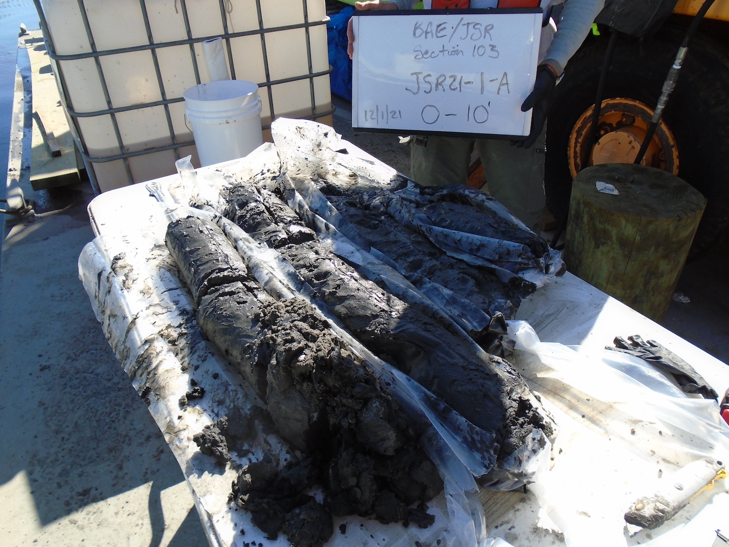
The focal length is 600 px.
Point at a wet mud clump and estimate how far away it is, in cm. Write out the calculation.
Pixel: (406, 336)
Edge pixels: (235, 202), (550, 434)
Size in the image = √((550 − 235)² + (434 − 202)²) = 391 px
True size ≈ 81.8 cm
Distance = focal length × true size / size in the image = 600 × 81.8 / 391 = 125.5 cm
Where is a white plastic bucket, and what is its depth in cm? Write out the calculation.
Pixel: (224, 119)
Edge pixels: (221, 79), (227, 160)
Size in the image = √((227 − 221)² + (160 − 79)²) = 81 px
True size ≈ 29.9 cm
Distance = focal length × true size / size in the image = 600 × 29.9 / 81 = 221.5 cm
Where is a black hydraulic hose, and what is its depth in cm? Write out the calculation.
Pixel: (599, 100)
Edge pixels: (583, 168), (614, 30)
Size in the image = √((614 − 583)² + (168 − 30)²) = 141 px
True size ≈ 49.2 cm
Distance = focal length × true size / size in the image = 600 × 49.2 / 141 = 209.4 cm
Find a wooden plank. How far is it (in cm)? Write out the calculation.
Pixel: (49, 123)
Edge pixels: (36, 31), (57, 186)
Size in the image = √((57 − 36)² + (186 − 31)²) = 156 px
True size ≈ 82.9 cm
Distance = focal length × true size / size in the image = 600 × 82.9 / 156 = 318.8 cm
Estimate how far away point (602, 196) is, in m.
1.77
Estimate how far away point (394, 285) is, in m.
1.42
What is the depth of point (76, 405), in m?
1.86
